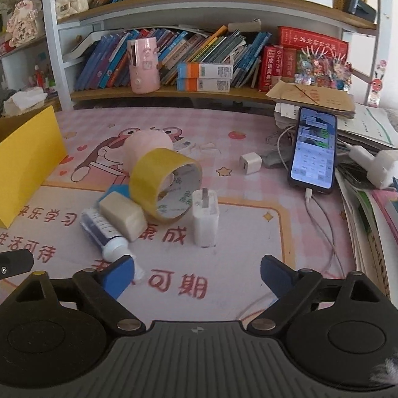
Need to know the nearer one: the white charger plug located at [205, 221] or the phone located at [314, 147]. The white charger plug.
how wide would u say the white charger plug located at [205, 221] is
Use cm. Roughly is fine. 3 centimeters.
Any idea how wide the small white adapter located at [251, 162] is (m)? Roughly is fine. 0.04 meters.
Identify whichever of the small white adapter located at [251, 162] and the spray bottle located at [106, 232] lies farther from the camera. The small white adapter.
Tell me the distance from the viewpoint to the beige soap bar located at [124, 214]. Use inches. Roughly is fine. 10 inches.
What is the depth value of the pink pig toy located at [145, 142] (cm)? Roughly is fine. 31 centimeters.
